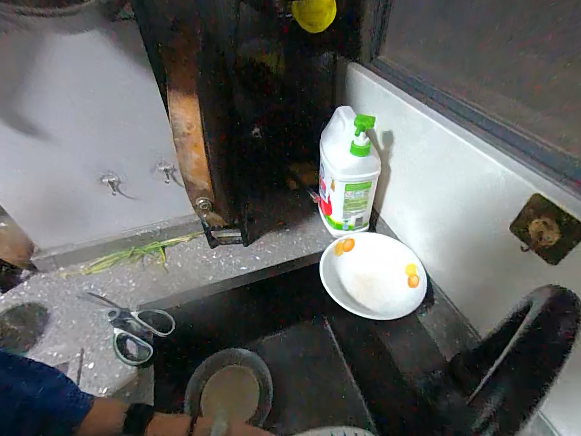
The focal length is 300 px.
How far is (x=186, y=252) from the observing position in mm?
623

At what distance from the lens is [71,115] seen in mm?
460

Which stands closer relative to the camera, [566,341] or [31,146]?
[566,341]

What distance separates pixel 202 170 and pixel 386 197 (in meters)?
0.355

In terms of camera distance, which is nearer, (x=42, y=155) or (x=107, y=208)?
(x=42, y=155)

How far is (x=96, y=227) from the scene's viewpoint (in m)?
0.571

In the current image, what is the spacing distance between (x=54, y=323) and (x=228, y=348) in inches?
12.27

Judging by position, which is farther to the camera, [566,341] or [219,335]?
[219,335]

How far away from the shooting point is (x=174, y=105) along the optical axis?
0.383 m

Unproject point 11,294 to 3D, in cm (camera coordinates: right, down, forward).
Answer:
(-52.3, 14.4, 56.4)

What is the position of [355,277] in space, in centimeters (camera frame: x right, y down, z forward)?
(12.2, 11.0, 55.7)

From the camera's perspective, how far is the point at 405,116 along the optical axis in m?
0.468

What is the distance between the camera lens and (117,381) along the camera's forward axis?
1.472 feet

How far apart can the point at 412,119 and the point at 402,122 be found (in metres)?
0.020

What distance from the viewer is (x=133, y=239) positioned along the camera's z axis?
62.2 centimetres

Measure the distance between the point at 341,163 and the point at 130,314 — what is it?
1.449 ft

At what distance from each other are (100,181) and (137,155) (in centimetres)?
8.1

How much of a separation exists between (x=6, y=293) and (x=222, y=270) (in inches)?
15.76

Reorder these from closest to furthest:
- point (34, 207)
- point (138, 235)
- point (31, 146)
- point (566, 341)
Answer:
point (566, 341), point (31, 146), point (34, 207), point (138, 235)

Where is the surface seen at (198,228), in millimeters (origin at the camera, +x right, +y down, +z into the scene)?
(-197, 22, 641)

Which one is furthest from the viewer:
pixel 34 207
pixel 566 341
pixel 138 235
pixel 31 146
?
pixel 138 235

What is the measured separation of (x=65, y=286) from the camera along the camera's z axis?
0.572 metres

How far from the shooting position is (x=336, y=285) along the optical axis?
0.517 m
